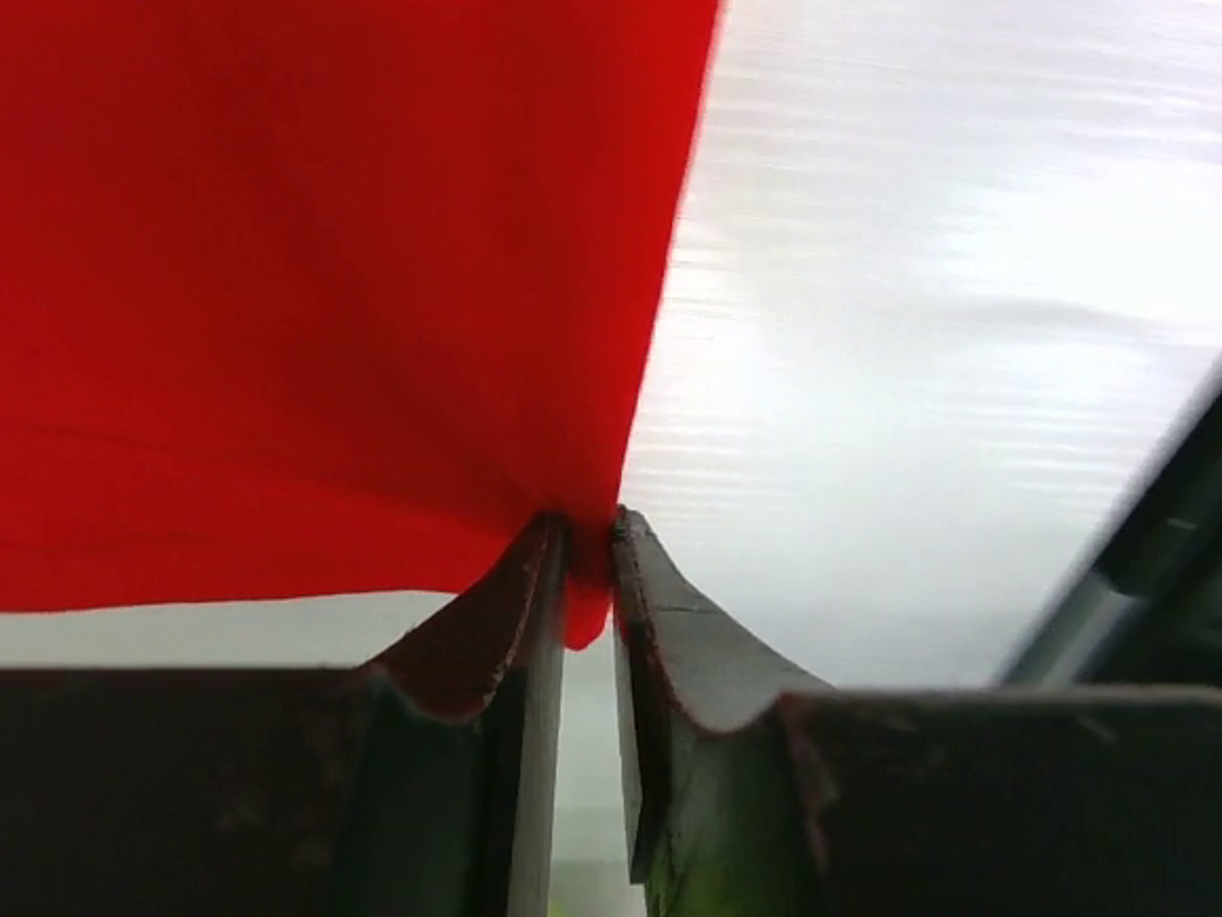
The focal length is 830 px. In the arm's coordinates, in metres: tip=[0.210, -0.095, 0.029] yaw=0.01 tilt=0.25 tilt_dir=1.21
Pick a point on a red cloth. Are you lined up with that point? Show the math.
Red cloth: pixel (279, 237)
Where the gripper would land: (579, 467)
Offset right in the image ≈ -0.047 m
Offset up in the image ≈ 0.050 m
Image right, in the arm's axes = (cos(yaw), sin(yaw)) = (cos(0.01), sin(0.01)) = (1.000, 0.010)
Image up, in the arm's axes = (-sin(yaw), cos(yaw)) = (-0.010, 1.000)
Move = offset right × image right + offset up × image up = -0.047 × (1.000, 0.010) + 0.050 × (-0.010, 1.000) = (-0.048, 0.050) m
Target = tip + move = (0.210, -0.095) + (-0.048, 0.050) = (0.162, -0.045) m
Length of the move = √((-0.048)² + 0.050²) = 0.069 m
Lined up (within 0.02 m)? 0.069 ≥ 0.02, so no
